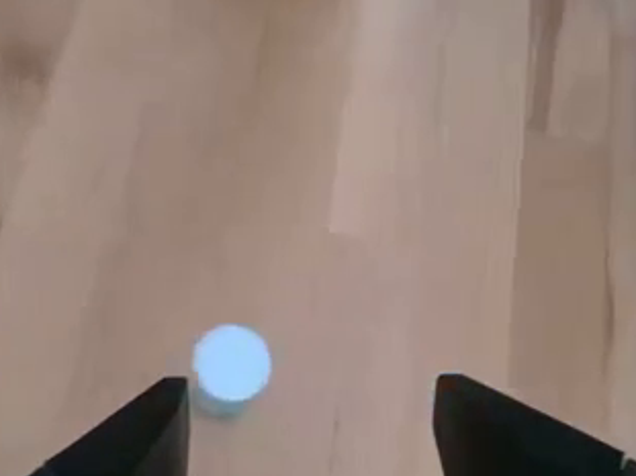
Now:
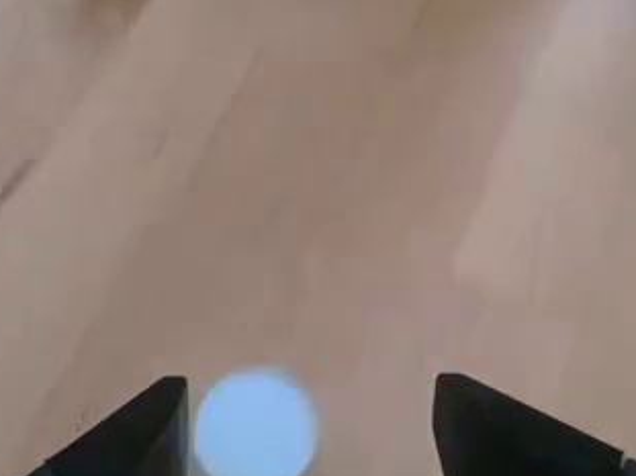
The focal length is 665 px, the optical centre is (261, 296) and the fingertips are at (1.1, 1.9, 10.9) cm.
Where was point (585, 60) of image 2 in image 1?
[385, 55]
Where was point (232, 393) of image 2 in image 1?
[211, 344]
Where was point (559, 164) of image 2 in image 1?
[382, 140]
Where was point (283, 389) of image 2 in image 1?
[245, 334]
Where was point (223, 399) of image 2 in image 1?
[207, 349]
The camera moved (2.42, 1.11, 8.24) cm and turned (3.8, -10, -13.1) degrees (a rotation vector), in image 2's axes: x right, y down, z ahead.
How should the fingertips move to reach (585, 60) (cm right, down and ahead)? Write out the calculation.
In image 1: (385, 55)
Lens distortion: small
With the camera's turn undone = (385, 55) rotated by (-3.8, 10, 13.1) degrees = (555, 140)
Parallax in y = 140 - 60 = 80 px
Pixels from centre = 140 - 296 = -156 px
Depth = (focal length * move down - pixels from centre * move ahead) / parallax = (665 * 1.11 - (-156) * 8.24) / 80 = (738.15 - (-1285.44)) / 80 = 2023.59 / 80 = 25.3 cm
Right of the camera ~ 12.5 cm
Down from the camera ~ -9.1 cm
From the fingertips = (right, down, depth) - fingertips = (12.5, -9.1, 25.3) - (1.1, 1.9, 10.9) = (11.4, -11.0, 14.4) cm
Would the fingertips close on that exact spot? no
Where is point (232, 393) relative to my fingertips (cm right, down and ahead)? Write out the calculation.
In image 1: (211, 344)
Lens distortion: small
With the camera's turn undone = (211, 344) rotated by (-3.8, 10, 13.1) degrees = (312, 389)
Parallax in x = 312 - 232 = 80 px
Pixels from centre = 312 - 261 = 51 px
Depth = (focal length * move right - pixels from centre * move ahead) / parallax = (665 * 2.42 - 51 * 8.24) / 80 = (1609.3 - 420.24) / 80 = 1189.06 / 80 = 14.9 cm
Right of the camera = (x - centre x) * depth / focal length = (232 - 261) * 14.9 / 665 = -0.6 cm
Down from the camera = (y - centre y) * depth / focal length = (393 - 296) * 14.9 / 665 = 2.2 cm
From the fingertips = (right, down, depth) - fingertips = (-0.6, 2.2, 14.9) - (1.1, 1.9, 10.9) = (-1.7, 0.3, 4.0) cm
Would the fingertips close on that exact spot? no
